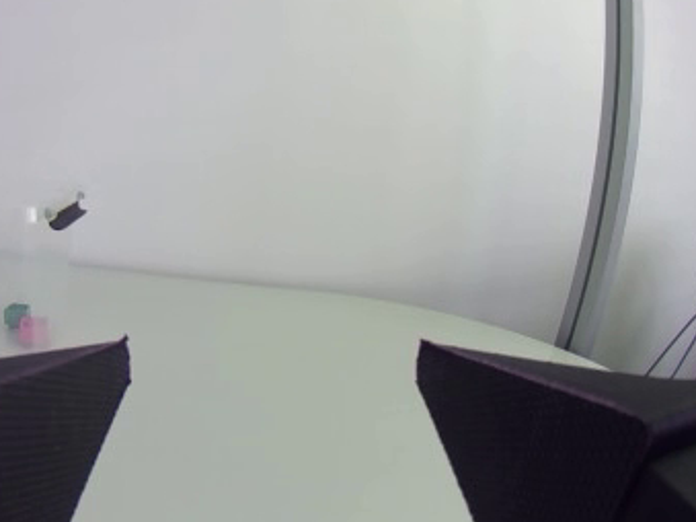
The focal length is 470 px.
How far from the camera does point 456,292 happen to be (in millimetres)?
894

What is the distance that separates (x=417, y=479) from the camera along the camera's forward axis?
362 millimetres

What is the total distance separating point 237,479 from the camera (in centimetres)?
32.7

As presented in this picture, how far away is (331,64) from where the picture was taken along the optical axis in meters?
0.737

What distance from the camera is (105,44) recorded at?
0.645 m

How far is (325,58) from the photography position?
732mm

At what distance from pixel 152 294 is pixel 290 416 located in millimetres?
352

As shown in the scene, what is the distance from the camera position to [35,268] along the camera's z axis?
362 mm

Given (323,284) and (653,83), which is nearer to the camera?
(323,284)

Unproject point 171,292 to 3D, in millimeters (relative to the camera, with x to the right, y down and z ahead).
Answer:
(-271, 52, 686)

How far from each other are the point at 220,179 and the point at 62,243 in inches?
15.11

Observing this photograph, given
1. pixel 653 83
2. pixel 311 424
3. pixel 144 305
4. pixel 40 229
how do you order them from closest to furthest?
pixel 40 229, pixel 311 424, pixel 144 305, pixel 653 83

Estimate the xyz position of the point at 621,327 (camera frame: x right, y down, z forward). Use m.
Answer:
(0.702, 0.176, 1.040)

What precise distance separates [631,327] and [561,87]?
0.638 meters

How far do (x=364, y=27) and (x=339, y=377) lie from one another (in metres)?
0.570

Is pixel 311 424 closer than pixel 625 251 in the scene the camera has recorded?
Yes

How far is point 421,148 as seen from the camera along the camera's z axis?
80.7 cm

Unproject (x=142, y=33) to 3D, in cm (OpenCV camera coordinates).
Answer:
(-33.2, -37.9, 65.6)

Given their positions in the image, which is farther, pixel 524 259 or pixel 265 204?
pixel 524 259

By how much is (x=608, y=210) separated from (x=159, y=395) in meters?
0.662

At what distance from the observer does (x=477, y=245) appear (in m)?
0.878

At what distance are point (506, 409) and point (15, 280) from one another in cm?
43.1

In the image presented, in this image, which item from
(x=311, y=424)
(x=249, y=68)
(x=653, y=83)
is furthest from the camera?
(x=653, y=83)
